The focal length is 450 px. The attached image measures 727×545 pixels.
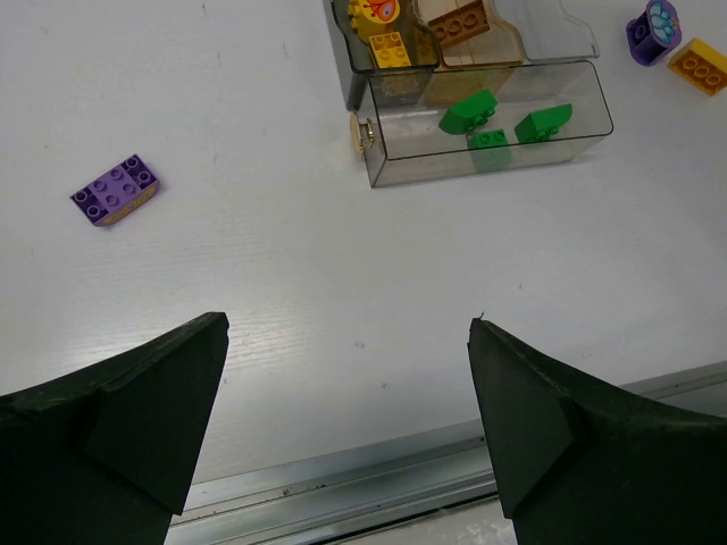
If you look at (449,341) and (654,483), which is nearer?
(654,483)

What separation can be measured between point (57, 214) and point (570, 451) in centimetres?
42.2

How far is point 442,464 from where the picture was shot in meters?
0.385

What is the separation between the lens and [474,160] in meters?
0.404

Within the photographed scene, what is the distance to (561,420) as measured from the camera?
3.09 inches

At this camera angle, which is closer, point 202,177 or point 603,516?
point 603,516

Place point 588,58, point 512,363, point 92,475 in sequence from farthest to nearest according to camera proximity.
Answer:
point 588,58, point 512,363, point 92,475

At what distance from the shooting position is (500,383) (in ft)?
0.375

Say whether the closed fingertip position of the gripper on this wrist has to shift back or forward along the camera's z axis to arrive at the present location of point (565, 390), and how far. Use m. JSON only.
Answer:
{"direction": "back", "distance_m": 0.065}

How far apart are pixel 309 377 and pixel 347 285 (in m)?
0.086

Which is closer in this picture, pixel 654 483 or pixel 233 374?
pixel 654 483

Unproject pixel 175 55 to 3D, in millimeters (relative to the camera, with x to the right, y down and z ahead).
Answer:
(-177, -209, 416)

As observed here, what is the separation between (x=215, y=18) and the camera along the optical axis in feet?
1.412

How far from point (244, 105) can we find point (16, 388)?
0.302 meters

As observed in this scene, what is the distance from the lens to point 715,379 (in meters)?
0.445

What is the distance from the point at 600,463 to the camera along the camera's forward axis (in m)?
0.067

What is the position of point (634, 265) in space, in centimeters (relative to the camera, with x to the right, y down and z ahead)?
(27.6, -1.2, 45.0)

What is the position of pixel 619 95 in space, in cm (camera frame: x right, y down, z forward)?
(28.6, -20.2, 49.2)

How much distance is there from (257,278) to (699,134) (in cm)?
51.2

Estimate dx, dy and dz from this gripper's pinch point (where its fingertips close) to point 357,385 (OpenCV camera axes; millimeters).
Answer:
(1, 76, 232)

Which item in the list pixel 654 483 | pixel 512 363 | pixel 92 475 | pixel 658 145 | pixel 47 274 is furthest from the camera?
pixel 658 145

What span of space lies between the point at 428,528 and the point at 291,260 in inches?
9.89

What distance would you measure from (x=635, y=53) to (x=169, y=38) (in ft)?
1.651

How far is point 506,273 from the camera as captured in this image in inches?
16.73

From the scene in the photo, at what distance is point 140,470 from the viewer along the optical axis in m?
0.094

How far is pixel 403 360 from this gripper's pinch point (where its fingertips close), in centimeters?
25.3

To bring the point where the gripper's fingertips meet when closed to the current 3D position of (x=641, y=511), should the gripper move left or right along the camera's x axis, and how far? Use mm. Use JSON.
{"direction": "right", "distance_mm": 44}
